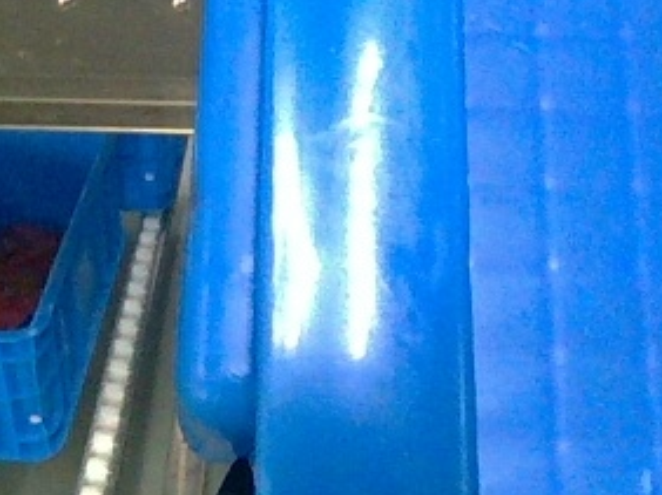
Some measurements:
point 383,346 camera distance = 2.7 inches
point 34,66 camera distance = 19.1 inches
point 442,280 camera distance = 2.8 inches
point 205,338 camera distance = 2.9 inches
point 423,43 camera distance = 3.0 inches
point 127,376 camera distance = 39.8 inches
estimated 3D distance, point 442,280 to point 205,338 = 0.7 inches
